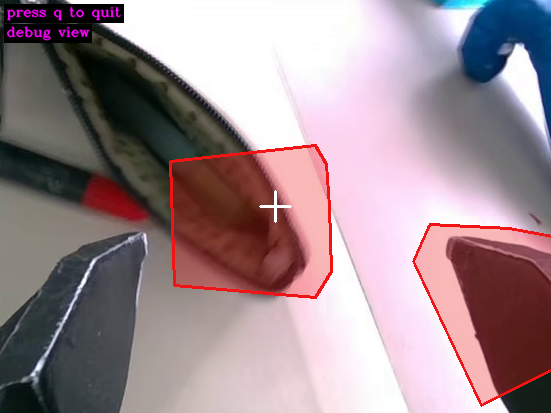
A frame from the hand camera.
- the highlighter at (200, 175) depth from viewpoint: 21 centimeters
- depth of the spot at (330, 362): 24 centimeters
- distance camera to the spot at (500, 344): 9 centimeters
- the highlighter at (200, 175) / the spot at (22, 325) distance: 15 centimeters
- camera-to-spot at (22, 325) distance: 6 centimeters
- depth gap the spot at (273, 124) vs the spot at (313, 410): 7 centimeters
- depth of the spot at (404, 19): 42 centimeters
